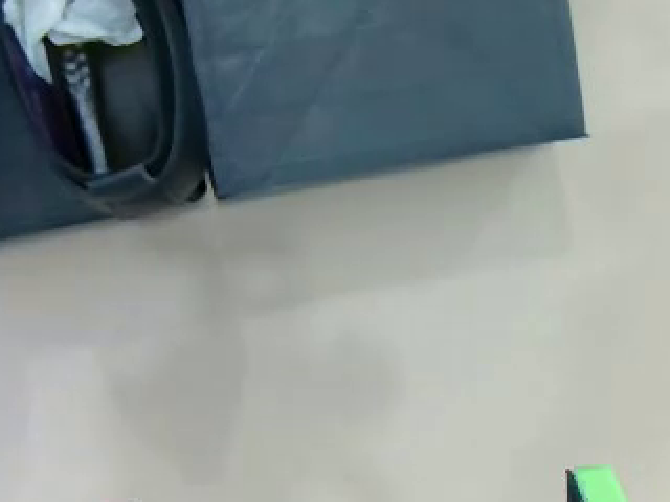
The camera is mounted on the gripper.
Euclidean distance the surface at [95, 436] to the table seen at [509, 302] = 27.2 centimeters.
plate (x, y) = Not in the image.
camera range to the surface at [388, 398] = 46.0 centimeters.
